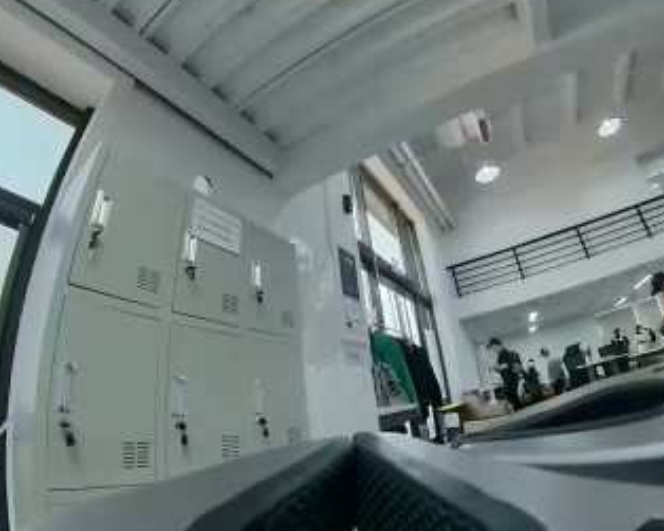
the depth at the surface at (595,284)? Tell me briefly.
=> 17.4 feet.
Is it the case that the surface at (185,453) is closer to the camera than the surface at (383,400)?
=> Yes.
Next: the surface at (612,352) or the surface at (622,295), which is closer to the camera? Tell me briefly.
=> The surface at (612,352), it seems.
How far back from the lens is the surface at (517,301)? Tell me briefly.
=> The surface at (517,301) sits about 19.3 feet away.
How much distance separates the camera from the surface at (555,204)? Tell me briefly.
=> Around 18.8 feet.
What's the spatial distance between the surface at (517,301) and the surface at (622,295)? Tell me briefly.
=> That's roughly 8.6 feet.
